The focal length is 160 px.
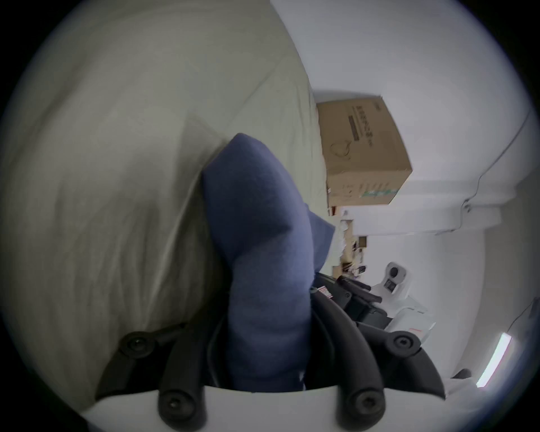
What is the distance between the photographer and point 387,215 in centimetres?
229.1

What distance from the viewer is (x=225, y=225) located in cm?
8.3

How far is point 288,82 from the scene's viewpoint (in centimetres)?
23.3

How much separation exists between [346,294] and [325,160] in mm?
773

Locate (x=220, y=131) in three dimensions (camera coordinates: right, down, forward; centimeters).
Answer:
(-3.0, -5.2, 8.6)

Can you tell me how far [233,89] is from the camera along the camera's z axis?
9.1 cm

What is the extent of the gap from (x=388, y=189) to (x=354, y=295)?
0.937m

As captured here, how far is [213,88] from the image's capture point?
73mm

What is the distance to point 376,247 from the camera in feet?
8.183

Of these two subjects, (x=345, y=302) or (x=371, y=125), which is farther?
(x=371, y=125)

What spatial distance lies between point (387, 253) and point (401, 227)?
54.1cm

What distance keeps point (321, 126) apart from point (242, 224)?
1006 millimetres

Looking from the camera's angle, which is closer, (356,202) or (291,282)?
(291,282)

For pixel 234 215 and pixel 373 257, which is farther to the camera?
pixel 373 257

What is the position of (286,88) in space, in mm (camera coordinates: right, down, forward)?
(27, -213, 211)

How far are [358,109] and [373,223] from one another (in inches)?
86.27

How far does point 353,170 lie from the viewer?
0.717 metres

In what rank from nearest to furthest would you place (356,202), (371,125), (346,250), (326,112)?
(371,125), (326,112), (356,202), (346,250)

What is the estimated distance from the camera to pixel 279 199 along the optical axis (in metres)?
0.076

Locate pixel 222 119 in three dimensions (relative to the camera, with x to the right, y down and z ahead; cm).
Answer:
(-3.0, -6.1, 8.7)

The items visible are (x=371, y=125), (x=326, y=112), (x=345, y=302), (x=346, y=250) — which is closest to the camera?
(x=345, y=302)

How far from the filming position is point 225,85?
0.082m

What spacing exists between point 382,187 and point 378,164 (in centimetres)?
19.2
